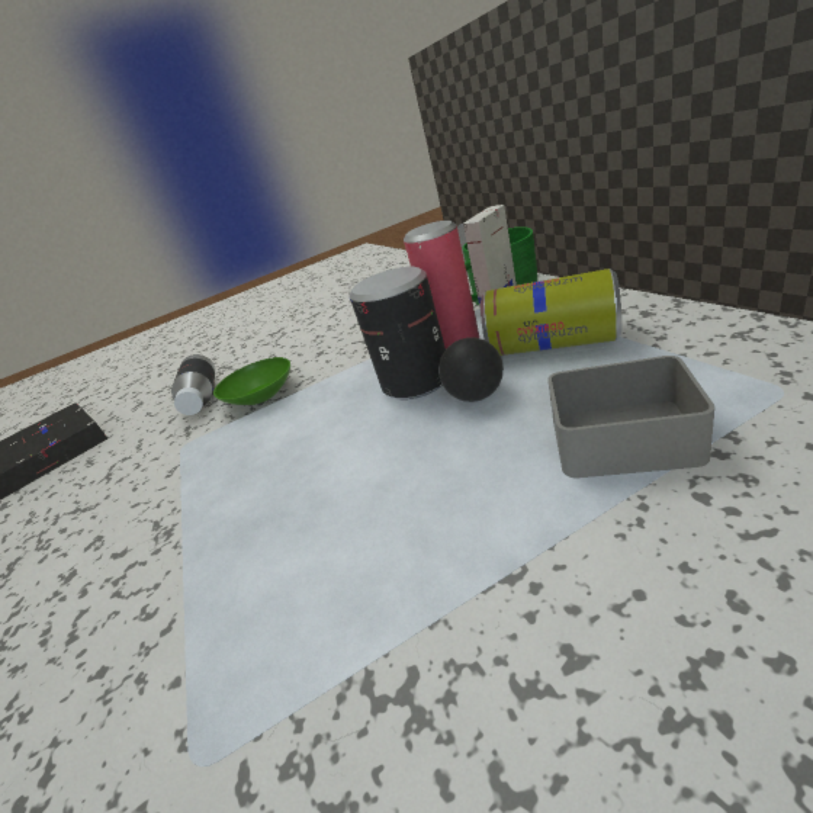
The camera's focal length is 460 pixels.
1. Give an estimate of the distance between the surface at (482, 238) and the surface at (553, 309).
12 centimeters.
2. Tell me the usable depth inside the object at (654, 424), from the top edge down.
4 centimeters.
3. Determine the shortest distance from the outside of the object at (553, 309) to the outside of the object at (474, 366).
2 centimeters.
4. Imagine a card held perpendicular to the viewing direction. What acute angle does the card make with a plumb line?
30°.
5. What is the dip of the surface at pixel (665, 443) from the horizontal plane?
90°.
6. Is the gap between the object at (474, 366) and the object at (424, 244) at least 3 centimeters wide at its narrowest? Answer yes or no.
Yes.
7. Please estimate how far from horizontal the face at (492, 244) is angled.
90°.
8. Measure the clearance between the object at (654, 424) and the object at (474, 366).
5 centimeters.
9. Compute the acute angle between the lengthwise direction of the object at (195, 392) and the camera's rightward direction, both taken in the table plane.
73°.
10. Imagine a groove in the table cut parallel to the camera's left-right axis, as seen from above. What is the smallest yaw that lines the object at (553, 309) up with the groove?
14°.
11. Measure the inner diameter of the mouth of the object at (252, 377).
9 centimeters.
